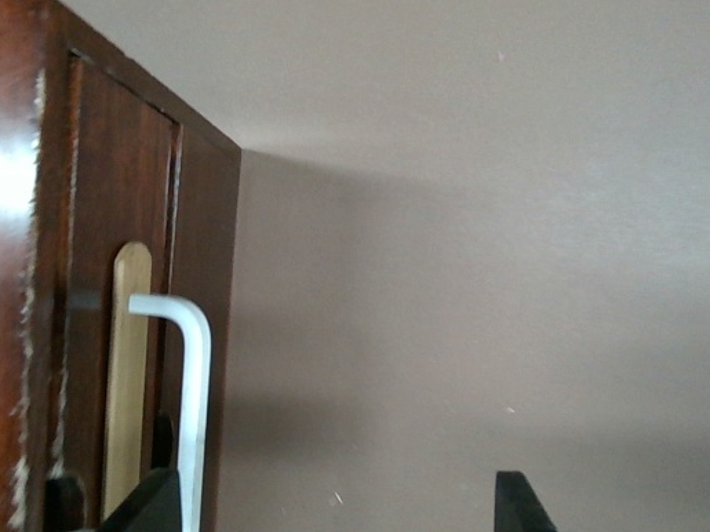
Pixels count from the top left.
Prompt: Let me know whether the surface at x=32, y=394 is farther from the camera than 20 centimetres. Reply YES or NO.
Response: NO

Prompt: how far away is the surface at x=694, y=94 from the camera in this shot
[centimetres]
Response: 35.2 centimetres

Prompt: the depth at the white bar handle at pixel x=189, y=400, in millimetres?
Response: 214 millimetres

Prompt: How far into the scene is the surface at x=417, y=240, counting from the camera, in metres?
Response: 0.366 metres

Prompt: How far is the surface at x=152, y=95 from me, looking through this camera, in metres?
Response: 0.230 metres

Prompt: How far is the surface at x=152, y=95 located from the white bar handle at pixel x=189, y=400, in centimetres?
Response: 12.8 centimetres

